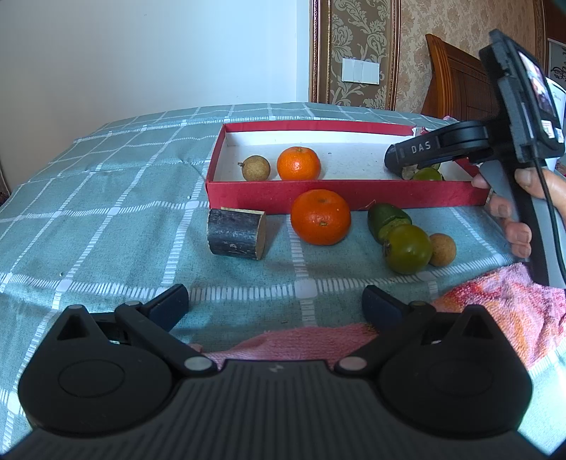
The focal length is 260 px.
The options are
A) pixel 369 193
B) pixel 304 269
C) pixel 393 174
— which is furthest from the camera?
pixel 393 174

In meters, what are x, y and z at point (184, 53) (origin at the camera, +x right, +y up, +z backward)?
(-0.292, 0.541, -0.677)

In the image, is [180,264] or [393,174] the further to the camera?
[393,174]

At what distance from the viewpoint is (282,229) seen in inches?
8.22

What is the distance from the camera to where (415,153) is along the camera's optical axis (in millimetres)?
209

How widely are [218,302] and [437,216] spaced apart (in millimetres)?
216

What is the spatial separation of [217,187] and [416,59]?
3.952 feet

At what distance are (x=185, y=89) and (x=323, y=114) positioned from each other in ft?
1.602

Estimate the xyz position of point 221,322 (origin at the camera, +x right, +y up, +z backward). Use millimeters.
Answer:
(-30, -55, -138)

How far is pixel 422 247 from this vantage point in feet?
0.500

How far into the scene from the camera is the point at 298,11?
2.259ft

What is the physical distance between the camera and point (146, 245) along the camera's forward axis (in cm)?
18.9

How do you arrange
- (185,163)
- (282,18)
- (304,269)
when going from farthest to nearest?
(282,18) → (185,163) → (304,269)

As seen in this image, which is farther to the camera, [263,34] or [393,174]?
[263,34]

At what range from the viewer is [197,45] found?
0.675m

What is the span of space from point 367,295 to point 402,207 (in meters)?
0.136

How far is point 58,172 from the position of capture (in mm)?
322

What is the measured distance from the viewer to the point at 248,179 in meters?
0.254

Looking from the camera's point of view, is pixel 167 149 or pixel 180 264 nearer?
pixel 180 264

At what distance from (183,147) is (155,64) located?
21.56 inches

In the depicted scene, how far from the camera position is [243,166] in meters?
0.253

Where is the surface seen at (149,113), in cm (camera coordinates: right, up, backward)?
(-41.5, 36.6, -74.5)

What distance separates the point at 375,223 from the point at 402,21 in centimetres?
113.4
